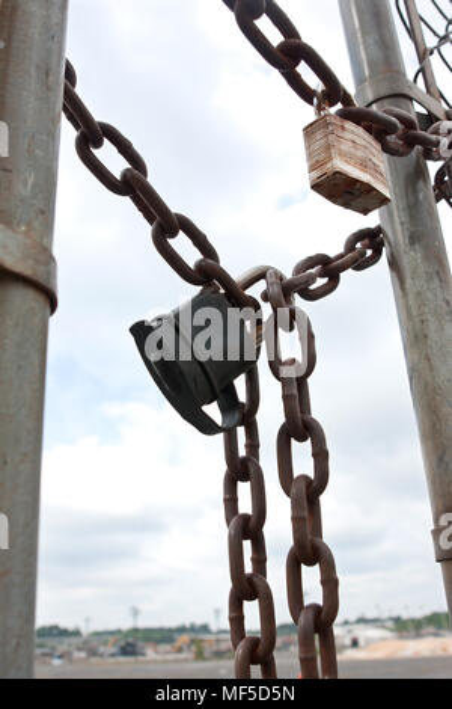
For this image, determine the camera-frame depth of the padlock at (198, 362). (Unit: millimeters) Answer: about 607 mm
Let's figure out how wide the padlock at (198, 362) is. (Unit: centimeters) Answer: about 6.5 cm
